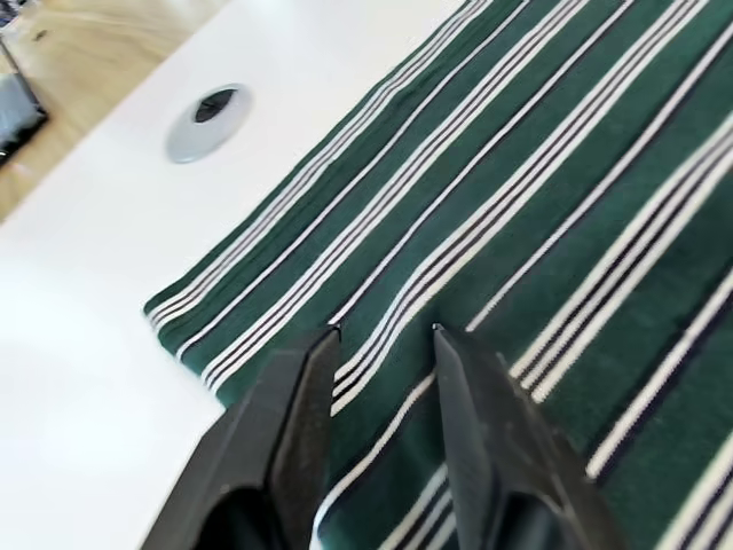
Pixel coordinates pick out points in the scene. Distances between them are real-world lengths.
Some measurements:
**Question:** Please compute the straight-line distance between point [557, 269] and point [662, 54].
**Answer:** about 84 millimetres

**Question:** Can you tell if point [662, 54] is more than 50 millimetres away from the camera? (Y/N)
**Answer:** Y

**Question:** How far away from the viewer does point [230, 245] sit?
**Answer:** about 141 millimetres

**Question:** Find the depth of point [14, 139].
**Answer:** about 306 millimetres

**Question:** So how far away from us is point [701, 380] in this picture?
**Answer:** about 74 millimetres

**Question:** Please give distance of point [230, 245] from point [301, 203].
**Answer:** about 34 millimetres

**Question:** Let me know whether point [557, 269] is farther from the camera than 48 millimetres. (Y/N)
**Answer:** Y

